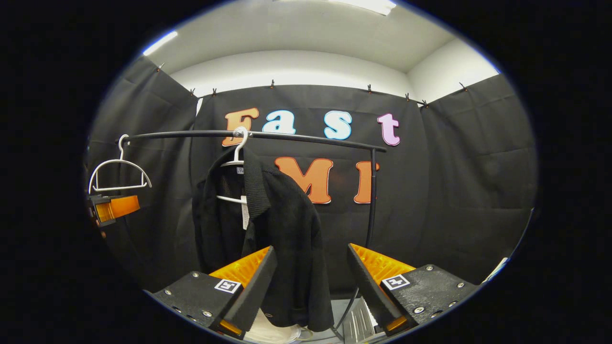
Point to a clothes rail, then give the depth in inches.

(296, 137), 16.9 inches

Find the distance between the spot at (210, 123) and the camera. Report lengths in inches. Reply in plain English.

Its depth is about 40.5 inches.

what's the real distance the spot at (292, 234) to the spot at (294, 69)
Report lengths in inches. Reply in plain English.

Roughly 63.0 inches.

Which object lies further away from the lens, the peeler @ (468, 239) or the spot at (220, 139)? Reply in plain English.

I'd need a view that shows the peeler, and this one doesn't.

